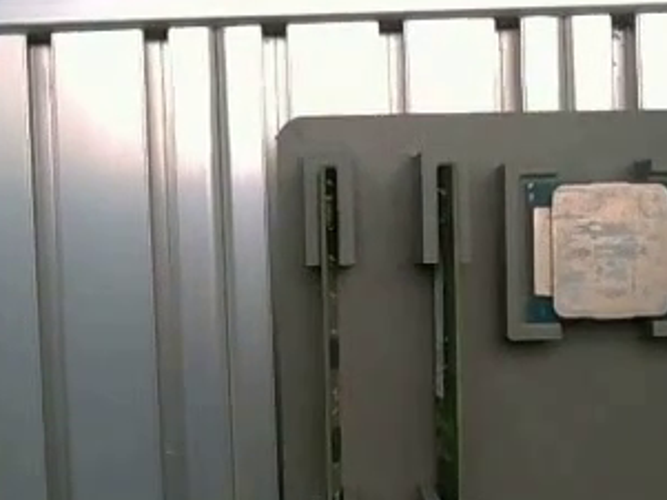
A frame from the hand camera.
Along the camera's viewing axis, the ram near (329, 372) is 27.2cm out.
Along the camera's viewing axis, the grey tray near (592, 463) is 29.2cm out.
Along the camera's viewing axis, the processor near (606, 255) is 27.9cm out.
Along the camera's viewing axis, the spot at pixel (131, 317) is 29.6cm out.
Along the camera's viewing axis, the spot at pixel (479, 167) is 29.1cm out.
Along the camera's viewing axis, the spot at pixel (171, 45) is 29.8cm out.
